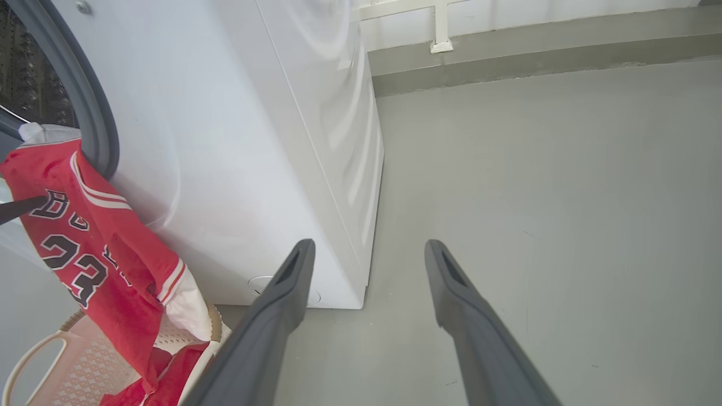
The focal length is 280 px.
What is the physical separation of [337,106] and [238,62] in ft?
0.569

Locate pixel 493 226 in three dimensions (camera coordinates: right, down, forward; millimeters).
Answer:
(225, 45, 469)

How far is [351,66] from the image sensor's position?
39.4 centimetres

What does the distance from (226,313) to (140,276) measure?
6.67 inches

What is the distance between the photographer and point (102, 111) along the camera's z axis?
214 millimetres

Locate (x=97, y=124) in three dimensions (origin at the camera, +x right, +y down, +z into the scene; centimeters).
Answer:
(-22.2, -6.4, 22.3)

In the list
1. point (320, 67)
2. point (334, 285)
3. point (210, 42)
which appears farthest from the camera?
point (334, 285)

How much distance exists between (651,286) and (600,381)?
0.517 ft

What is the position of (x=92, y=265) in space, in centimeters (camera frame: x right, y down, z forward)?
(-31.5, 7.7, 30.9)

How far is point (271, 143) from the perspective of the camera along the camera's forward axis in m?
0.197

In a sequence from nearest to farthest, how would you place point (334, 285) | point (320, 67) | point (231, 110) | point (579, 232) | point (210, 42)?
point (210, 42) < point (231, 110) < point (320, 67) < point (334, 285) < point (579, 232)

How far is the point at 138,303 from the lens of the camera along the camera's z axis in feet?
1.101

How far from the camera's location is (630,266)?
1.225 feet

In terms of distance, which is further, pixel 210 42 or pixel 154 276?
pixel 154 276

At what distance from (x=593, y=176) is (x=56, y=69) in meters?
0.719

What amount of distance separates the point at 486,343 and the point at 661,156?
697 mm

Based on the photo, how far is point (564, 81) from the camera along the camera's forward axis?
2.316ft

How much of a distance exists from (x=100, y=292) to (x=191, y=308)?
10.5 cm

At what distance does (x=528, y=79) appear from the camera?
74.6cm

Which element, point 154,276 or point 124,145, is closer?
point 124,145

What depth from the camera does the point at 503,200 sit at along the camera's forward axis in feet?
1.652

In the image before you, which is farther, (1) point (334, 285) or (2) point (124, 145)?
(1) point (334, 285)

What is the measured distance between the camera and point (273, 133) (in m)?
0.194
